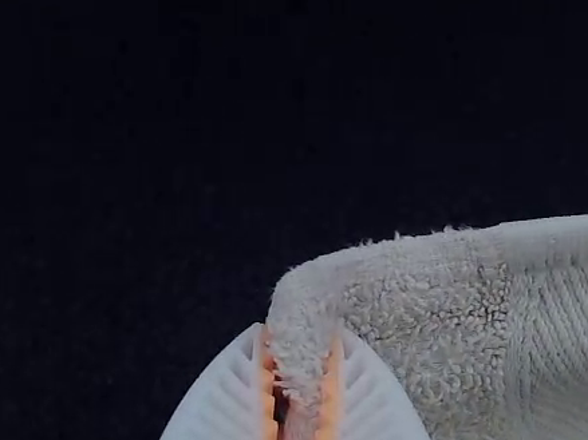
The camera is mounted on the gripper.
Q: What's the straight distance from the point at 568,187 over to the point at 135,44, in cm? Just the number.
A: 19.7
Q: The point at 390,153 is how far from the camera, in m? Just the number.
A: 0.285
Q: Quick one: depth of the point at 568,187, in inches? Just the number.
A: 10.8
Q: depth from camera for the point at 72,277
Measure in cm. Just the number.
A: 26.5
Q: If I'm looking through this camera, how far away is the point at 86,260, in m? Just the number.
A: 0.268
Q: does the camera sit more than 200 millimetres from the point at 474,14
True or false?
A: true
